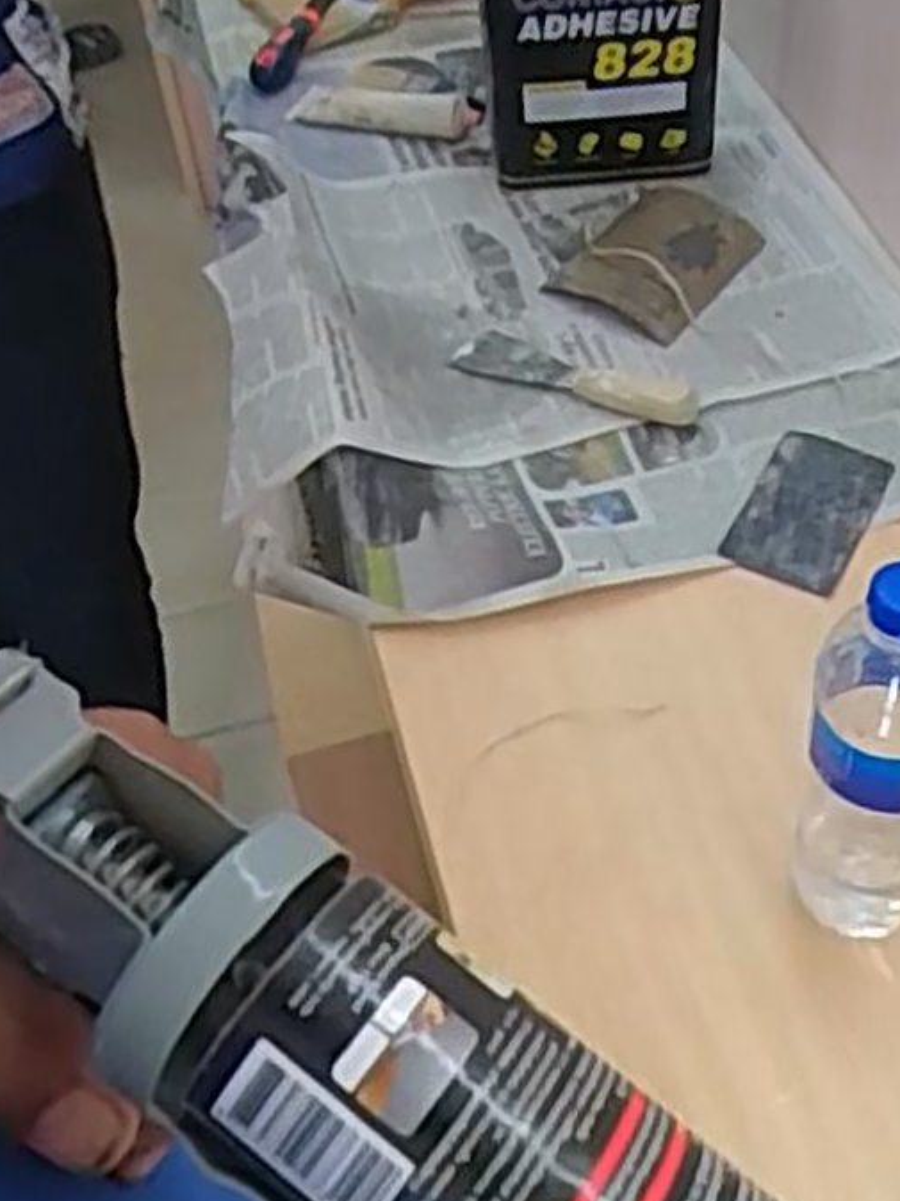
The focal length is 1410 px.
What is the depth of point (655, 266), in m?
0.968
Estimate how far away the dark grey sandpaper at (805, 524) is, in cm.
82.0
